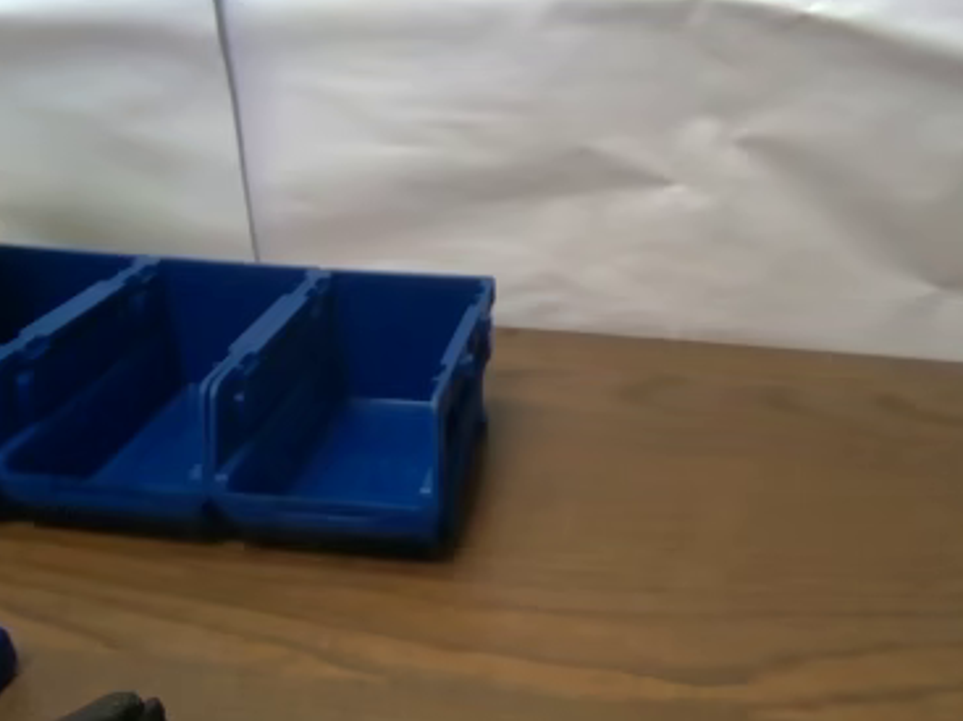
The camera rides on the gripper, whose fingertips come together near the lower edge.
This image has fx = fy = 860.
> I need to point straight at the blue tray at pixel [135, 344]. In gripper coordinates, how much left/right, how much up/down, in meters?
0.240 metres left; 0.096 metres down
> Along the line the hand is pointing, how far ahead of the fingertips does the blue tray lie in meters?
~0.345 metres
